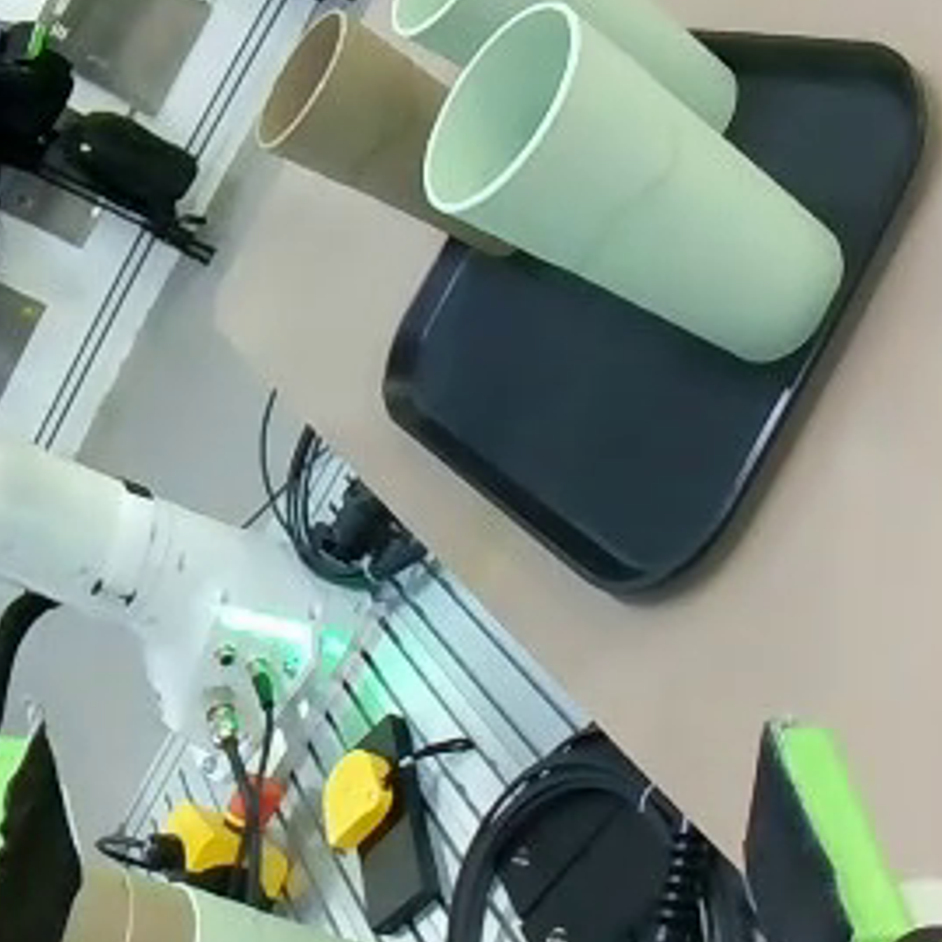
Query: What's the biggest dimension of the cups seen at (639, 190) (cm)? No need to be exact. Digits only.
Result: 17
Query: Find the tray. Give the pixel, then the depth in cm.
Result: (653, 397), 57 cm
